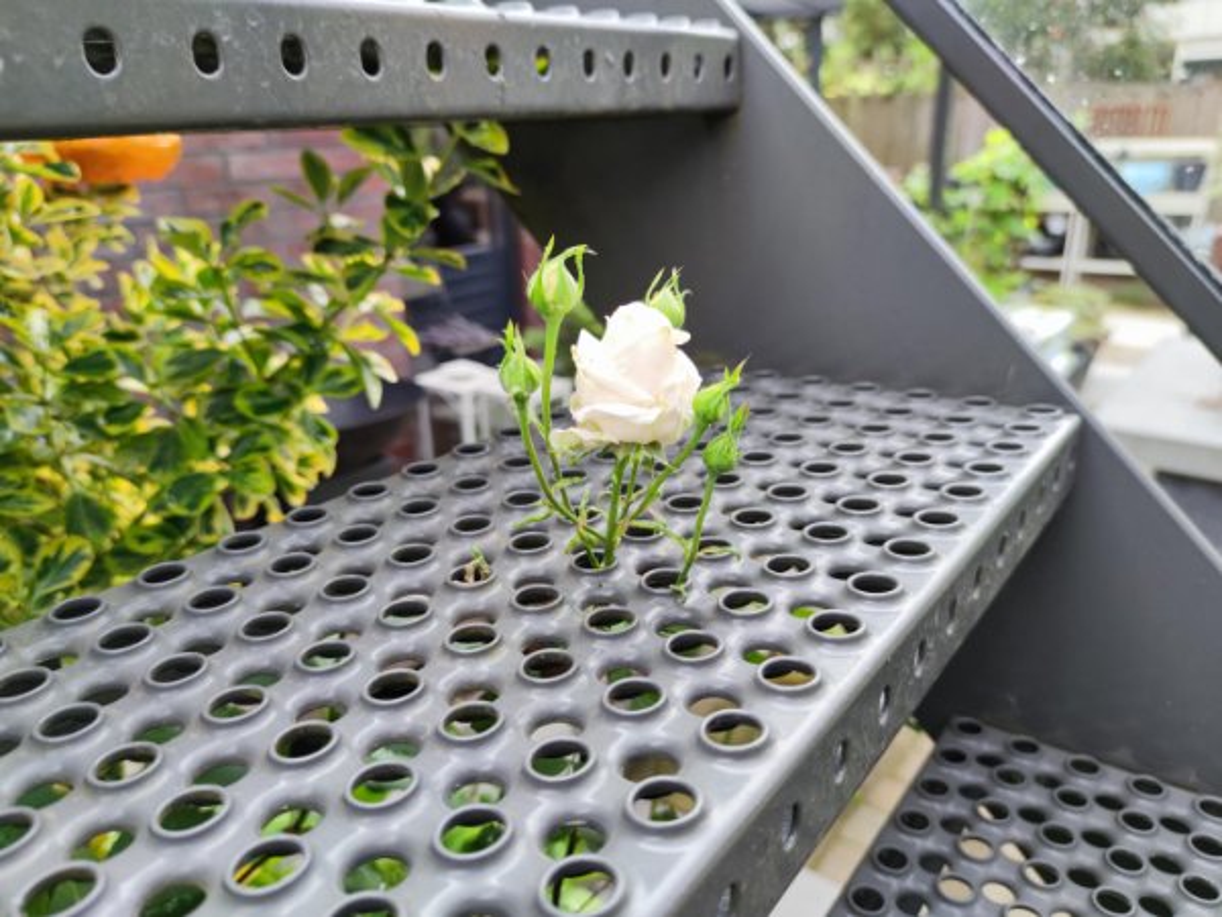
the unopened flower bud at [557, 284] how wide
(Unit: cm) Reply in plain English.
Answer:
Just about 2.1cm.
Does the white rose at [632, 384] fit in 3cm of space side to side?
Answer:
no
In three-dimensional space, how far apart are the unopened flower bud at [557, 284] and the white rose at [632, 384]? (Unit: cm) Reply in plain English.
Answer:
They're about 4.7cm apart.
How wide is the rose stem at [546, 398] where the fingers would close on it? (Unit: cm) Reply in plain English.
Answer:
My estimate is 0.4cm.
